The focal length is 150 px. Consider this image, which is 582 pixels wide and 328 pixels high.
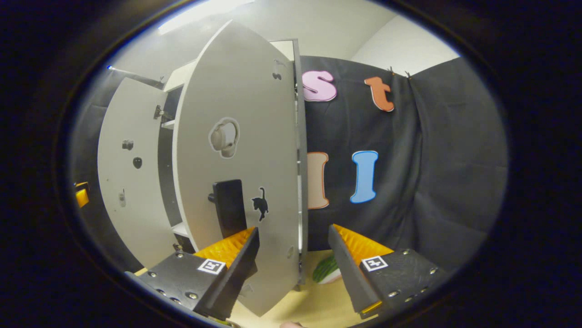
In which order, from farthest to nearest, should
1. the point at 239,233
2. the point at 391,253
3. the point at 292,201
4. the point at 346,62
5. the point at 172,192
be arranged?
the point at 346,62 → the point at 172,192 → the point at 292,201 → the point at 239,233 → the point at 391,253

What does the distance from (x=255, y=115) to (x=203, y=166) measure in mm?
117

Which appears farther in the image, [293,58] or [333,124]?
[333,124]

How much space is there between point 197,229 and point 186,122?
110mm

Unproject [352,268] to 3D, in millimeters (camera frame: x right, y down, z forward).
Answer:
(40, 76, 69)

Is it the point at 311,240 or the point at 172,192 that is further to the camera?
the point at 311,240

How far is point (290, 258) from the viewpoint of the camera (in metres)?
0.303

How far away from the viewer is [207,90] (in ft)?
0.368

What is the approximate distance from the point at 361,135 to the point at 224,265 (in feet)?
2.560

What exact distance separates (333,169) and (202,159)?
2.133ft

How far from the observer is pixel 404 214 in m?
0.708

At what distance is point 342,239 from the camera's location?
0.363 ft

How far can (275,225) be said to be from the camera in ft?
0.804

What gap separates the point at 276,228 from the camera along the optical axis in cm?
24.7

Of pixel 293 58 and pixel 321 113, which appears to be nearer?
pixel 293 58

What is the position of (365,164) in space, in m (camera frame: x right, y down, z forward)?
(0.389, -0.017, 0.695)

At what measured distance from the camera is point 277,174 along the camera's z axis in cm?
25.4

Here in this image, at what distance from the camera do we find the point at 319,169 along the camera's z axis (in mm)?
699

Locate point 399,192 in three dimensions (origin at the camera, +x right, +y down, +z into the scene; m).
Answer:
(0.647, 0.173, 0.691)

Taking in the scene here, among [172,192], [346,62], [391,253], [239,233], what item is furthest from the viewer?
[346,62]

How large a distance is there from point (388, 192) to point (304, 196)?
637mm

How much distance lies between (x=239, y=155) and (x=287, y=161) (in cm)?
13.6

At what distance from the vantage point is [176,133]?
92 millimetres
